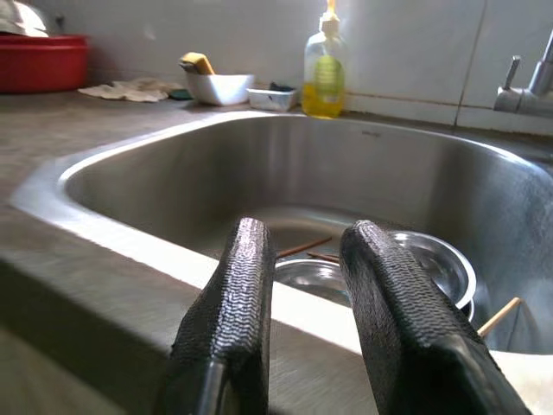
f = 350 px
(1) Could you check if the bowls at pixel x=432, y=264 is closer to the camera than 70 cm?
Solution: yes
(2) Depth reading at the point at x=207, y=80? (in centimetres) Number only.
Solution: 62.3
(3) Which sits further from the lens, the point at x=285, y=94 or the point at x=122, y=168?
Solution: point at x=285, y=94
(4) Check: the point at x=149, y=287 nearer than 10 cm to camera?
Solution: no
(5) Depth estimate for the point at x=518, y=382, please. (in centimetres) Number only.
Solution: 12.9
